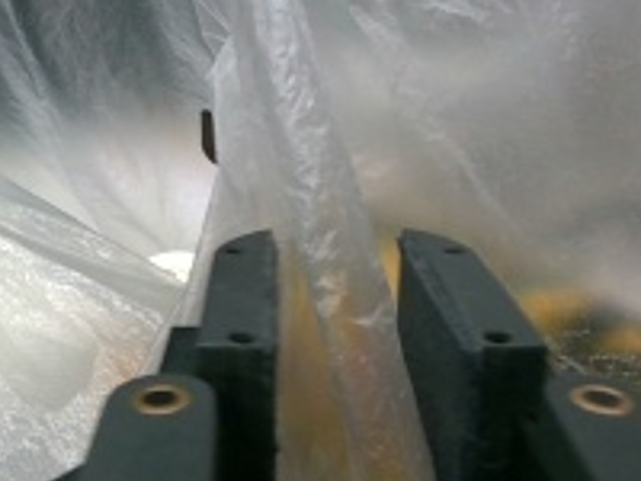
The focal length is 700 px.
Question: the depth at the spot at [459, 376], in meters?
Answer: About 0.081 m.

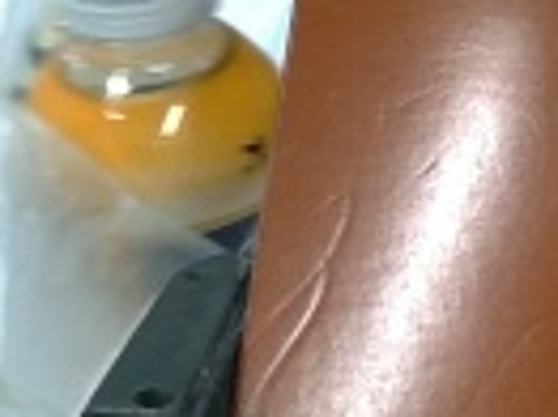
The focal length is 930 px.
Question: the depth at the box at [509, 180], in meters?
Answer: About 0.096 m.

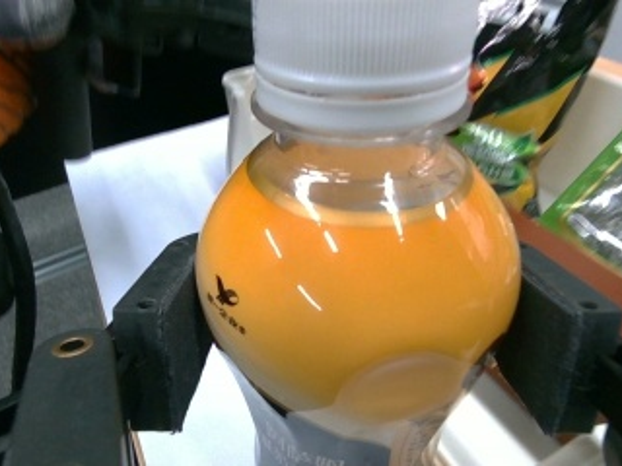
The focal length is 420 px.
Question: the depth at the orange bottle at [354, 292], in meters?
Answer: About 0.061 m.

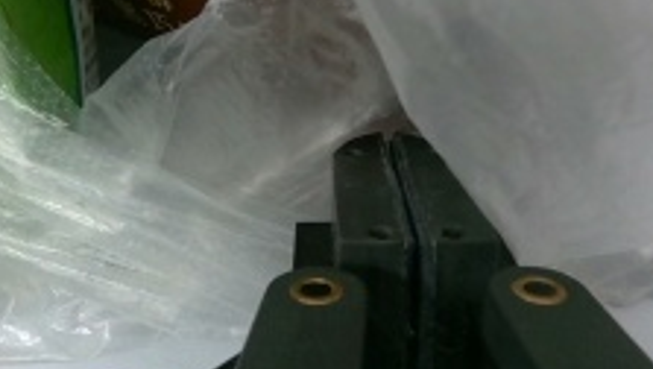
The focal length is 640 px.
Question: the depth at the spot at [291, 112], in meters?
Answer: About 0.132 m.

